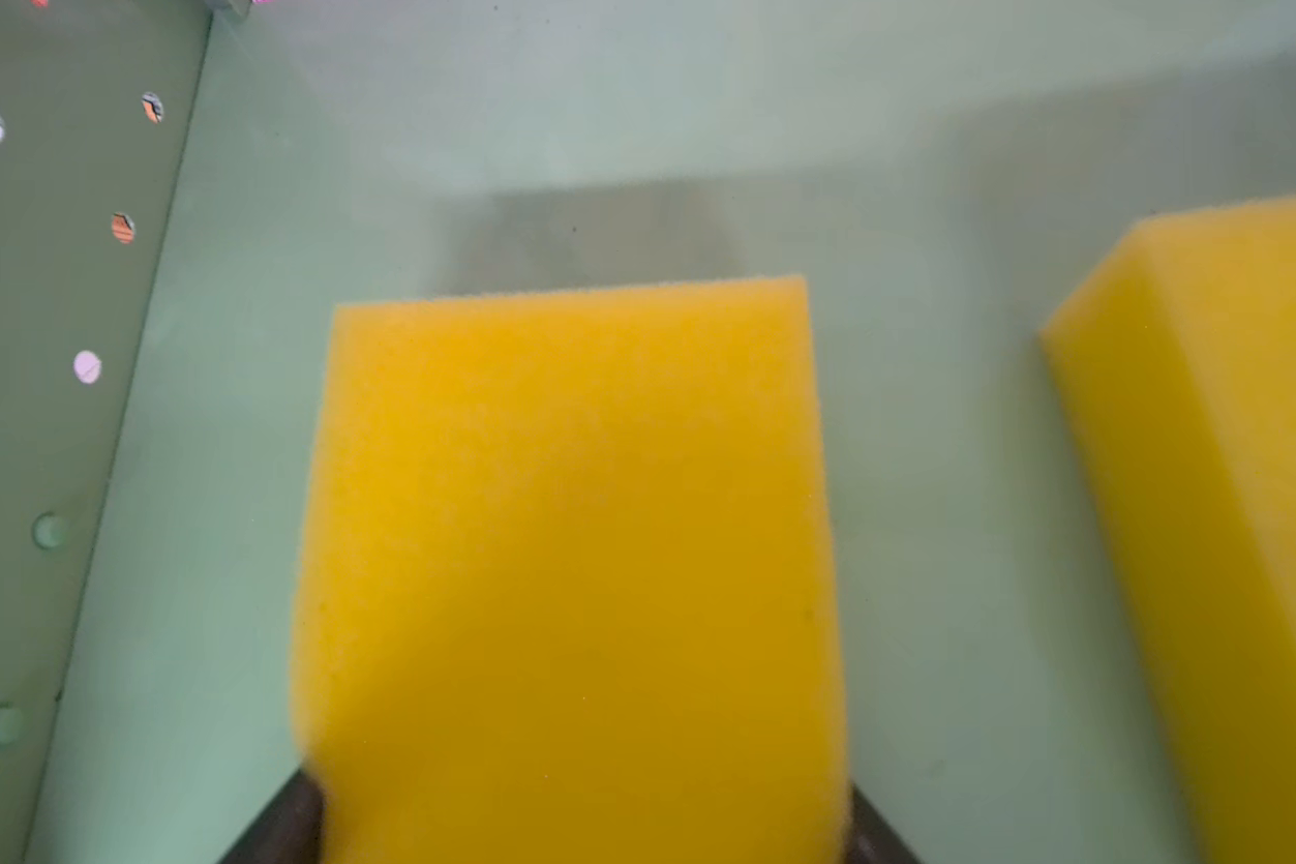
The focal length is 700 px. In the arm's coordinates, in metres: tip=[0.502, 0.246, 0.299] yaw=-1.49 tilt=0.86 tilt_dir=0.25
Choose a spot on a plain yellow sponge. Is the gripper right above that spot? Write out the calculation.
Plain yellow sponge: pixel (569, 541)
Spot straight below the gripper: (556, 789)
Offset right in the picture ≈ 0.005 m
Offset up in the picture ≈ 0.028 m
Picture right, in the arm's axes = (cos(yaw), sin(yaw)) = (cos(-1.49), sin(-1.49)) = (0.081, -0.997)
Picture up, in the arm's axes = (-sin(yaw), cos(yaw)) = (0.997, 0.081)
Move = offset right × picture right + offset up × picture up = 0.005 × (0.081, -0.997) + 0.028 × (0.997, 0.081) = (0.028, -0.003) m
Target = tip + move = (0.502, 0.246) + (0.028, -0.003) = (0.530, 0.243) m
Distance to move = √(0.028² + (-0.003)²) = 0.028 m
Lined up (within 0.02 m)? 0.028 ≥ 0.02, so no
